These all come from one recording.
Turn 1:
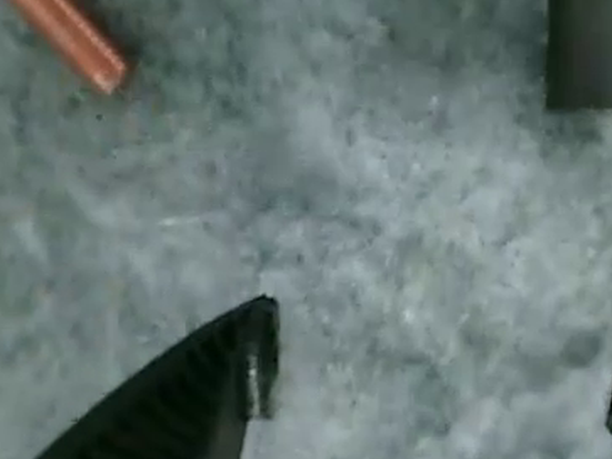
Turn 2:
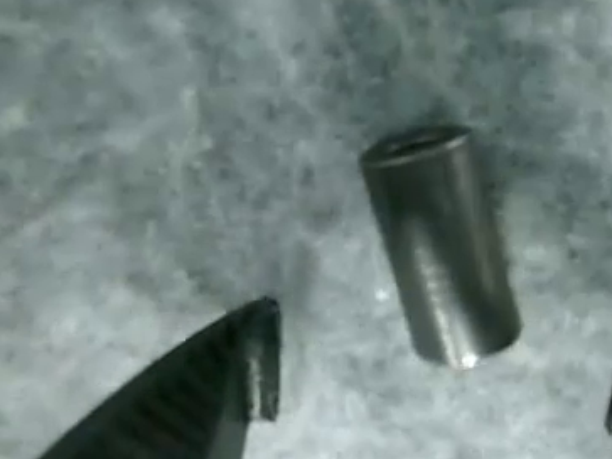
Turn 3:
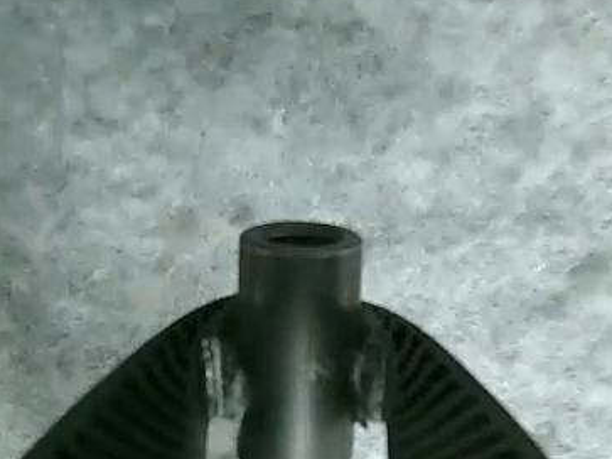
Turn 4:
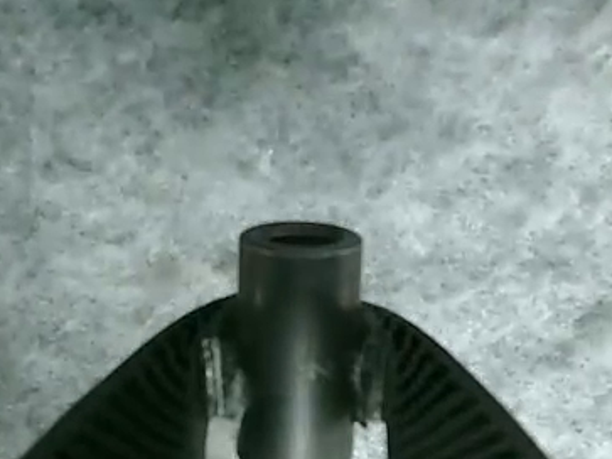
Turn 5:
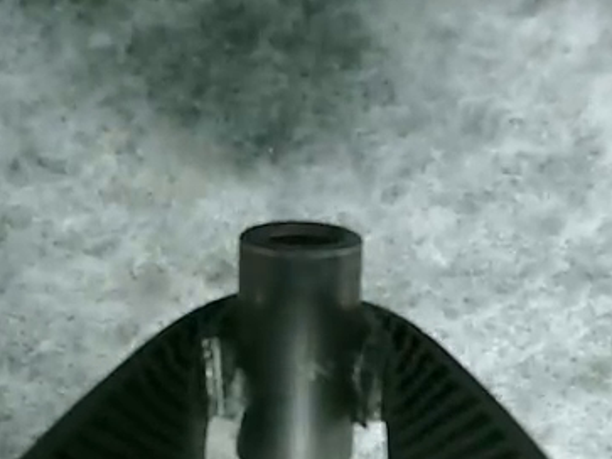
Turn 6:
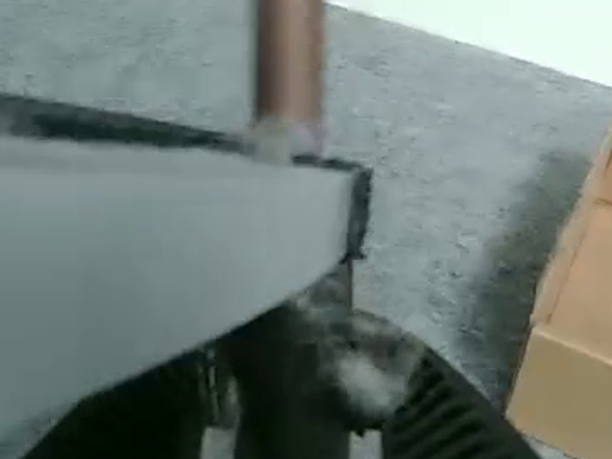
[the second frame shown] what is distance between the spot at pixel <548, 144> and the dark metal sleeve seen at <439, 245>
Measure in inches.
1.0
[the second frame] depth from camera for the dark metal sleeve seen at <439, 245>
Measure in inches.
4.4
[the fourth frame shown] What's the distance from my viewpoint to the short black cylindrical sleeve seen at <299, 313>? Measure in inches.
4.3
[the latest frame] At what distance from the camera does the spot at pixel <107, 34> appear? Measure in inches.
18.1
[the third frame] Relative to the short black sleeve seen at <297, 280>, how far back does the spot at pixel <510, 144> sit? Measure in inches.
3.1
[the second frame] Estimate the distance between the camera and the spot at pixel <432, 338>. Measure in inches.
4.6
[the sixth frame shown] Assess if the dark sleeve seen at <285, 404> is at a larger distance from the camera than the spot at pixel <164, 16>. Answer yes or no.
No.
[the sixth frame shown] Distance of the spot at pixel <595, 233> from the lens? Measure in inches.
13.3
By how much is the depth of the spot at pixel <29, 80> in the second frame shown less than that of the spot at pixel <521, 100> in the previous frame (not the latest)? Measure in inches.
1.2
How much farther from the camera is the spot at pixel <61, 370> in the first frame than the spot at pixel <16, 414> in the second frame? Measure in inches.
0.9
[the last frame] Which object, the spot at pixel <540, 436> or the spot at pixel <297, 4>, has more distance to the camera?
spot at pixel <540, 436>
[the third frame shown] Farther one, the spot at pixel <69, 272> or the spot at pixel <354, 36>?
spot at pixel <69, 272>
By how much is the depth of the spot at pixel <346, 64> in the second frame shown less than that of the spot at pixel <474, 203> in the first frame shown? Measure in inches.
1.0
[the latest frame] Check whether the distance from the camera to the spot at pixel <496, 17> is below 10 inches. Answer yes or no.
No.
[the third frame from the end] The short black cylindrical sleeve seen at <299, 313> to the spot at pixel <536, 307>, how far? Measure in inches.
3.9
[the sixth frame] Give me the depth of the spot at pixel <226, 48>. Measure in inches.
18.0
